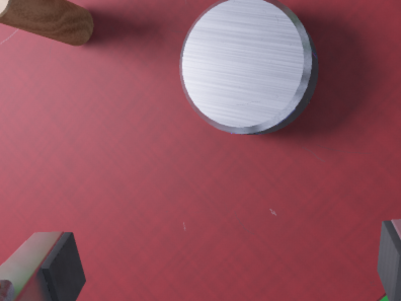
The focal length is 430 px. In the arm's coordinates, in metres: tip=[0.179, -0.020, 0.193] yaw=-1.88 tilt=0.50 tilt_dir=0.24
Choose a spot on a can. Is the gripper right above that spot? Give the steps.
Can: pixel (248, 65)
Spot straight below the gripper: (321, 186)
Error right in the picture: about -0.036 m
Error up in the picture: about 0.077 m
Picture right, in the arm's axes = (cos(yaw), sin(yaw)) = (cos(-1.88), sin(-1.88)) = (-0.304, -0.953)
Picture up, in the arm's axes = (-sin(yaw), cos(yaw)) = (0.953, -0.304)
Move = error right * picture right + error up * picture up = -0.036 * (-0.304, -0.953) + 0.077 * (0.953, -0.304) = (0.084, 0.011) m
Target = tip + move = (0.179, -0.020) + (0.084, 0.011) = (0.263, -0.009) m
Distance to move = sqrt(0.084^2 + 0.011^2) = 0.085 m
Lined up (within 0.02 m)? 0.085 >= 0.02, so no
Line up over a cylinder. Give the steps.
Cylinder: pixel (31, 8)
Spot straight below the gripper: (321, 186)
Error right in the picture: about -0.169 m
Error up in the picture: about 0.118 m
Picture right, in the arm's axes = (cos(yaw), sin(yaw)) = (cos(-1.88), sin(-1.88)) = (-0.304, -0.953)
Picture up, in the arm's axes = (-sin(yaw), cos(yaw)) = (0.953, -0.304)
Move = error right * picture right + error up * picture up = -0.169 * (-0.304, -0.953) + 0.118 * (0.953, -0.304) = (0.164, 0.125) m
Target = tip + move = (0.179, -0.020) + (0.164, 0.125) = (0.343, 0.105) m
Distance to move = sqrt(0.164^2 + 0.125^2) = 0.206 m
Lined up to begin with (within 0.02 m)? 0.206 >= 0.02, so no
